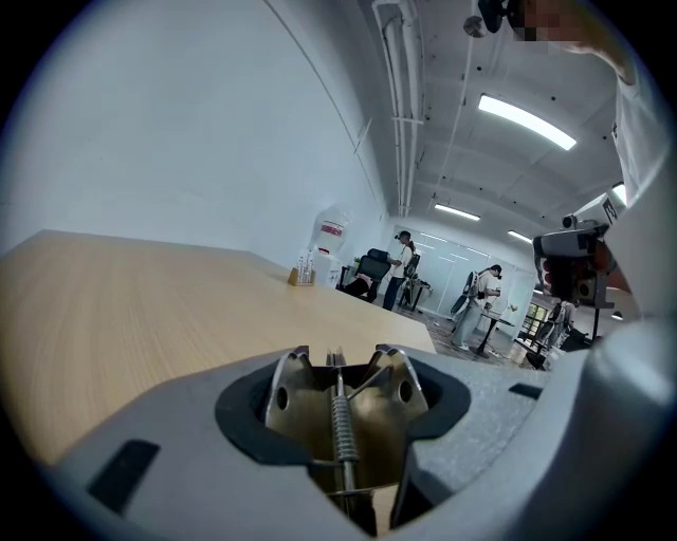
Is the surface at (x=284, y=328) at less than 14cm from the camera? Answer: No
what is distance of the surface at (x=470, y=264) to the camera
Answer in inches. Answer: 171.8in
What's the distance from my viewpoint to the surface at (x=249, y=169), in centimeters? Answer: 71.7cm
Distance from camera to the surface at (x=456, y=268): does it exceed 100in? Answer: Yes
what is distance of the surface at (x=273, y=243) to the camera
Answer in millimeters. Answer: 1095mm
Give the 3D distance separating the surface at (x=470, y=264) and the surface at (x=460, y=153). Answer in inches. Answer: 132.7in
